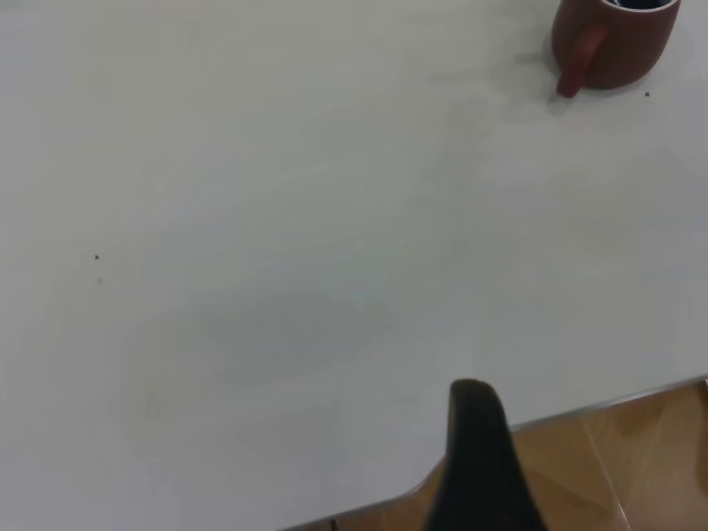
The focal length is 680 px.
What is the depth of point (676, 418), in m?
1.53
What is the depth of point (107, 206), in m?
0.56
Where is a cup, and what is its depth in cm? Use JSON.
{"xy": [614, 50], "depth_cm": 54.3}
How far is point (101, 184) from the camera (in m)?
0.57
